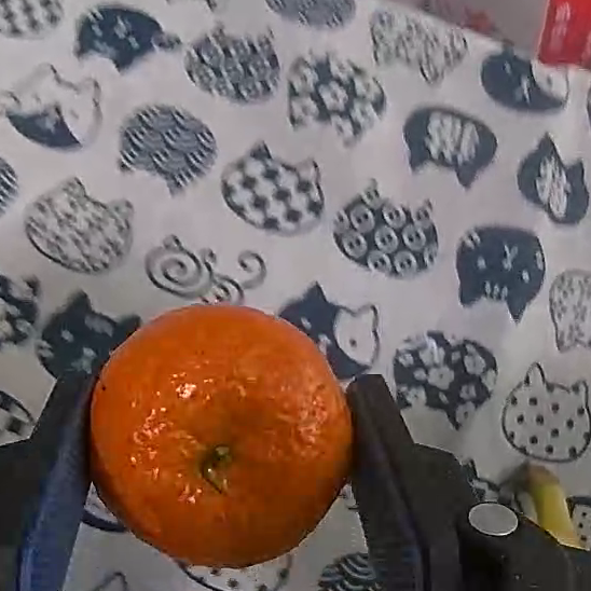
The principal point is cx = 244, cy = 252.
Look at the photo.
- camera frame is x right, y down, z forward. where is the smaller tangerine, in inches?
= (0.0, 1.2, 3.7)
